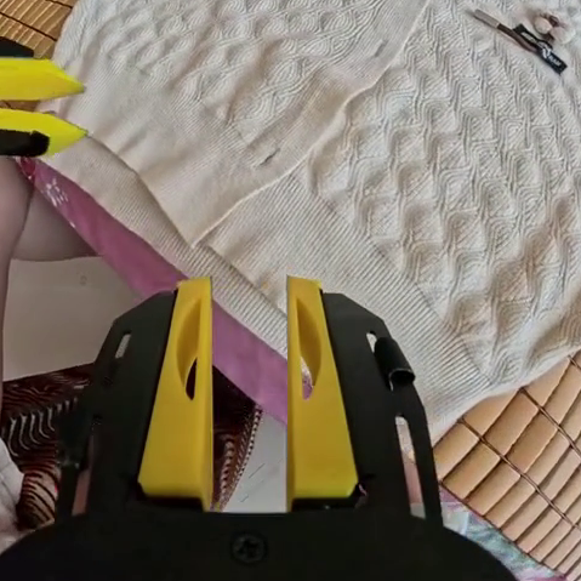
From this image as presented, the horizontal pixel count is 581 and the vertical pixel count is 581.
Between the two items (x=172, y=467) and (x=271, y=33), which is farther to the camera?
(x=271, y=33)

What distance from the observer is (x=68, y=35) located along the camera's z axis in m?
0.232

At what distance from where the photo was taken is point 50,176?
0.895 ft

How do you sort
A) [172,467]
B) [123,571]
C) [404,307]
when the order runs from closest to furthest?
[123,571] < [172,467] < [404,307]

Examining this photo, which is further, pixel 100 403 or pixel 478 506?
pixel 478 506

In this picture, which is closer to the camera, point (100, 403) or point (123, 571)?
point (123, 571)

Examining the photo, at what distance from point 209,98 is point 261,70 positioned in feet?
0.147

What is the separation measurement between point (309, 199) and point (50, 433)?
0.378m

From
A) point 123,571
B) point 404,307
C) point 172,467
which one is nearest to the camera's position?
point 123,571

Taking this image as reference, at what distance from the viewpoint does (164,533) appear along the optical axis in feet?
0.147

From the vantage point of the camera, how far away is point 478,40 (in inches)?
8.56

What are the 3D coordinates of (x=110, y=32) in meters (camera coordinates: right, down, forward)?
(-0.161, -0.243, 0.235)

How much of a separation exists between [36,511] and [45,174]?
0.351m

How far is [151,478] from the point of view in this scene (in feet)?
0.188

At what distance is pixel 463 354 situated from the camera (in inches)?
8.07

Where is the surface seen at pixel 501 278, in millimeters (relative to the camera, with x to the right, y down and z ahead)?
(142, -7, 207)

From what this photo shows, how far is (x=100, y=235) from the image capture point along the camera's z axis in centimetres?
27.3

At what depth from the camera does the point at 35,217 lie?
0.381m

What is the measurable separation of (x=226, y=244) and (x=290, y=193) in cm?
5.4

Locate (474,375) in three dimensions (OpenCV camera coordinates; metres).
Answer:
(0.121, 0.055, 0.203)

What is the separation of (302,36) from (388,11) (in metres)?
0.079

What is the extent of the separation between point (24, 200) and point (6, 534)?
15.30 inches

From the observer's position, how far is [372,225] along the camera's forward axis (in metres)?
0.214
